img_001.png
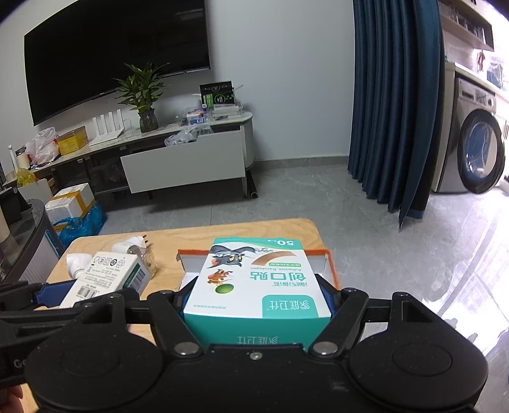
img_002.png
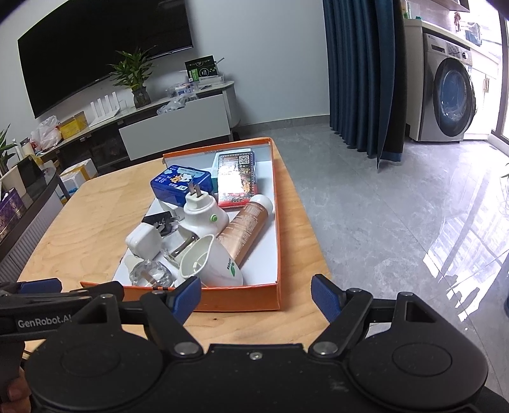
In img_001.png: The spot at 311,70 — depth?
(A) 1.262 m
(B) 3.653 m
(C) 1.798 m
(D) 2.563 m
A

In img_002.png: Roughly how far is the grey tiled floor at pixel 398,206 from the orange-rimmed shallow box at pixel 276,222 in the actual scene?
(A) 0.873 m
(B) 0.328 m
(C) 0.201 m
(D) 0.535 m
A

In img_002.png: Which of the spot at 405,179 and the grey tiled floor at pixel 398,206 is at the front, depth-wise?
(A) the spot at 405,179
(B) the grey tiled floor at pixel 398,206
B

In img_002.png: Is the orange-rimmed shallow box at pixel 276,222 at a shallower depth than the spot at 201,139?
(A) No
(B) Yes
B

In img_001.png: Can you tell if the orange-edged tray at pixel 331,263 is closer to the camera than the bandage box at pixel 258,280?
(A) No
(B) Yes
A

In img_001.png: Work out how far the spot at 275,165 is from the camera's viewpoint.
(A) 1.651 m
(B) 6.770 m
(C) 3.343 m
A

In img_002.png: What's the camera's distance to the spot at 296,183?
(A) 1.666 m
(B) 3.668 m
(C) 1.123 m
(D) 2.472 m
C

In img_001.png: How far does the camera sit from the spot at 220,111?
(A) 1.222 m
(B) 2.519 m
A

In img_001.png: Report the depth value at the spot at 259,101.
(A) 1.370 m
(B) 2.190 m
A

